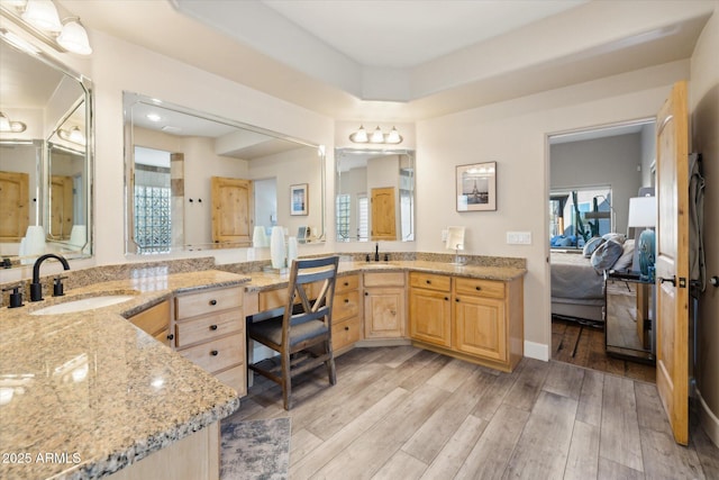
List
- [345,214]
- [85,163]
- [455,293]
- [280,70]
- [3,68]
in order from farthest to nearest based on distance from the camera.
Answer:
[345,214] > [455,293] > [280,70] > [85,163] > [3,68]

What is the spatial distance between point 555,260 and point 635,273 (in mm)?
1296

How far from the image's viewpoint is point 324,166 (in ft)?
11.5

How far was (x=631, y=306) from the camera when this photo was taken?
10.0ft

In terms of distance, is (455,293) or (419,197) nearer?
(455,293)

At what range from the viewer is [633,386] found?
97.4 inches

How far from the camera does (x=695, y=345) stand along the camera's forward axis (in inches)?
86.0

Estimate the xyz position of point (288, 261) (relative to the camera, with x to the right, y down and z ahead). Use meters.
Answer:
(-0.64, 0.19, 2.89)

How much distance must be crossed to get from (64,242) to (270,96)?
76.8 inches

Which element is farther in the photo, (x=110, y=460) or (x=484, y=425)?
(x=484, y=425)

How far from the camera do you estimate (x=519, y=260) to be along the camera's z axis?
306 centimetres

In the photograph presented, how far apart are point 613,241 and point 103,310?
483 centimetres

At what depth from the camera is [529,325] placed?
304 centimetres

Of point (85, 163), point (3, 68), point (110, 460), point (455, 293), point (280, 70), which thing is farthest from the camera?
point (455, 293)

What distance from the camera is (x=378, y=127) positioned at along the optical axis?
361cm

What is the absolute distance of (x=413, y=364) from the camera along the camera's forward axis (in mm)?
2879

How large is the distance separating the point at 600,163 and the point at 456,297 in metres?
5.22

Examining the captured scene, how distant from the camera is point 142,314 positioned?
5.22 ft

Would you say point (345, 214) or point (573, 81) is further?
point (345, 214)

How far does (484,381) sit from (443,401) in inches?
19.8

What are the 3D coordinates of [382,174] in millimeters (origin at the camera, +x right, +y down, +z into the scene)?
(264, -746, 3674)

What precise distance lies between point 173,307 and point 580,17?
3287 mm

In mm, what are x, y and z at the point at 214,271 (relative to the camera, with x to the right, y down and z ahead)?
(-1116, 241, 2463)
